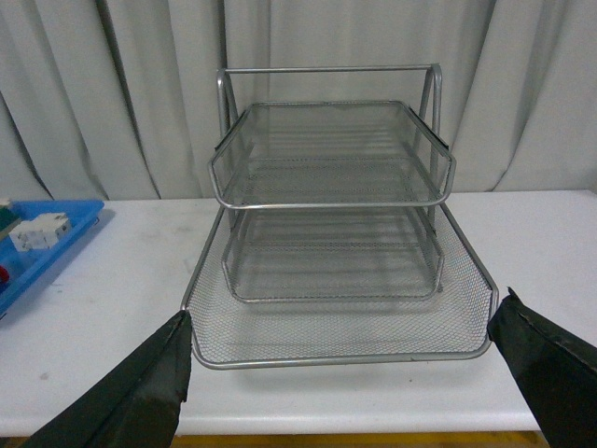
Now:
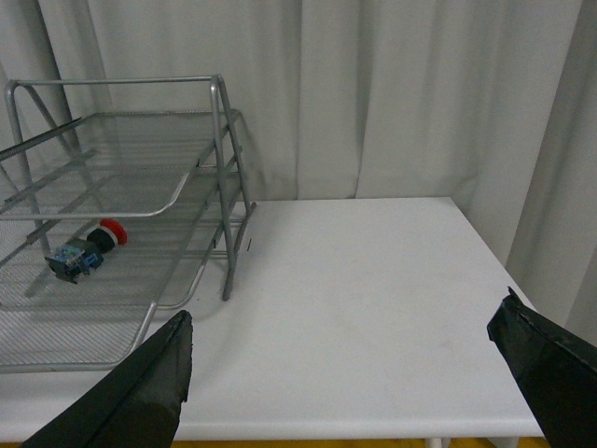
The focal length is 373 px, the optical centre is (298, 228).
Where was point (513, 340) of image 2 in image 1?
on the gripper
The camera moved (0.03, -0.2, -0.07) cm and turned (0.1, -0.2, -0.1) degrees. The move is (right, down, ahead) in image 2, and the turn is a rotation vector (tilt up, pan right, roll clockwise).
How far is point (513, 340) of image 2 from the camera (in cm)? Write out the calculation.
Same point in image 1: it moves with the camera, so can't triangulate
Depth by eye ≈ 9.2 cm
